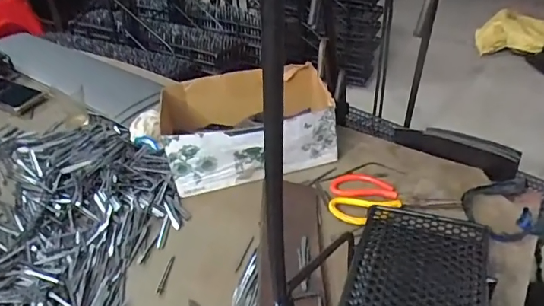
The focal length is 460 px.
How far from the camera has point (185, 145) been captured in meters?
0.70

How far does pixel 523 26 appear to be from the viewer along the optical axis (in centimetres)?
207.2

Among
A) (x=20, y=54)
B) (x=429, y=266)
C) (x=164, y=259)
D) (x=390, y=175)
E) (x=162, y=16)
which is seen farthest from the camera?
(x=162, y=16)

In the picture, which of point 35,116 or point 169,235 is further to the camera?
point 35,116

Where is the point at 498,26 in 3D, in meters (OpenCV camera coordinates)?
(1.000, -0.558, 2.011)

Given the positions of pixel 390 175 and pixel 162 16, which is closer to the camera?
pixel 390 175

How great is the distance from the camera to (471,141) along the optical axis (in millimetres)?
729

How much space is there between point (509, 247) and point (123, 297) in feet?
1.68

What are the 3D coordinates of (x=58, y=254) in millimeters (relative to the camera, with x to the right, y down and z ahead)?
(-306, 145, 652)

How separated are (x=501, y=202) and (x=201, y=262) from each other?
0.45 metres

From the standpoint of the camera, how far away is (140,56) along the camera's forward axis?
4.273ft

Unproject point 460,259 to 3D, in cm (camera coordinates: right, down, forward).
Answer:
(21.5, 12.1, 52.0)

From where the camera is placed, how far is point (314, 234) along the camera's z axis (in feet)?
2.10

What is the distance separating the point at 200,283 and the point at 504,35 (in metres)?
1.97

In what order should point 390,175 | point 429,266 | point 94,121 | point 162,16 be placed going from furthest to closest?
1. point 162,16
2. point 94,121
3. point 390,175
4. point 429,266

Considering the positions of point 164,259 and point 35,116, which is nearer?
point 164,259

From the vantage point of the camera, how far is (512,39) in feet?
6.73

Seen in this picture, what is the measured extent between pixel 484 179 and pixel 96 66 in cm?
94.8

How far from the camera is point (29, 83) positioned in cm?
111.6

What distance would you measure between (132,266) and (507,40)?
2.04 meters

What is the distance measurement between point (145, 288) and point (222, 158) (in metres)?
0.23

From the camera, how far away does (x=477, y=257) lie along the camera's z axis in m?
0.52

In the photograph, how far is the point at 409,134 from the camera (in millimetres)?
781
